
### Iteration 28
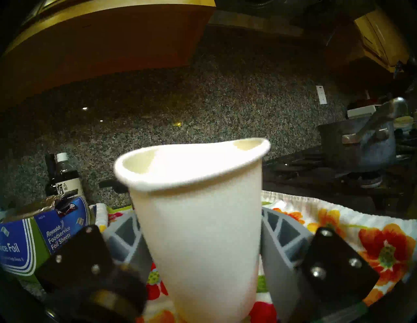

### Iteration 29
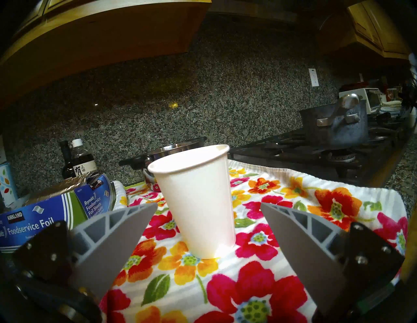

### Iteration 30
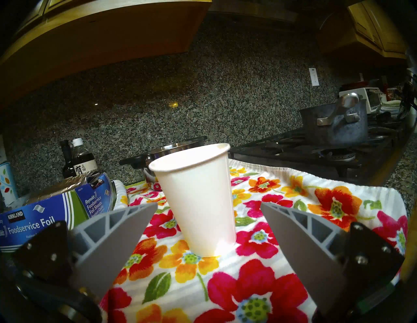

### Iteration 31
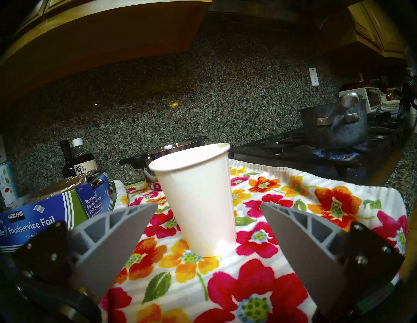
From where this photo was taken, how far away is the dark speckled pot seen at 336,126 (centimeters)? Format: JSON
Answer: {"estimate_cm": 28.5}
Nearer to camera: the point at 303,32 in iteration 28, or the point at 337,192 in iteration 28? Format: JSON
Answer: {"estimate": "point at 337,192 in iteration 28"}
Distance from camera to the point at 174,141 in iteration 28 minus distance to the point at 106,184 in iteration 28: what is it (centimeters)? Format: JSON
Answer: {"estimate_cm": 29.3}
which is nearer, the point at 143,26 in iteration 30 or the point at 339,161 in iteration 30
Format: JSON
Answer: {"estimate": "point at 339,161 in iteration 30"}
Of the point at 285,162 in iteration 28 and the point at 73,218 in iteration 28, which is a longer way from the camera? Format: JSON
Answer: {"estimate": "point at 285,162 in iteration 28"}
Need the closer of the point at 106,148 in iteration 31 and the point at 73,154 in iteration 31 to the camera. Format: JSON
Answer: {"estimate": "point at 73,154 in iteration 31"}
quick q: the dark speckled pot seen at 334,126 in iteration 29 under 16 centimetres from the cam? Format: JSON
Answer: {"estimate": false}
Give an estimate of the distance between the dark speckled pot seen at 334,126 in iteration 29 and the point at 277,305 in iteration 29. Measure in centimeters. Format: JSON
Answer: {"estimate_cm": 32.9}
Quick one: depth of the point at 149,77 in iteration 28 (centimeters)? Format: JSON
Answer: {"estimate_cm": 53.2}
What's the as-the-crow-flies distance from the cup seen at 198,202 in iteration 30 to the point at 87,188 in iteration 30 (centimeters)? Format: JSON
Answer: {"estimate_cm": 23.6}
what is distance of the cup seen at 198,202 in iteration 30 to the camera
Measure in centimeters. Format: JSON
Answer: {"estimate_cm": 13.7}
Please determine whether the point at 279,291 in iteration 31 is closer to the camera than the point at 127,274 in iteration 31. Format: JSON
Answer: {"estimate": true}
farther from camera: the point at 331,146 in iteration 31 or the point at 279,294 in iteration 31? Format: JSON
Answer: {"estimate": "point at 331,146 in iteration 31"}
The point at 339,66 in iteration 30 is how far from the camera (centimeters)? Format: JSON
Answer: {"estimate_cm": 95.0}
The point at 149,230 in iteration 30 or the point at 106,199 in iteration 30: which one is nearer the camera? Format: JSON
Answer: {"estimate": "point at 149,230 in iteration 30"}
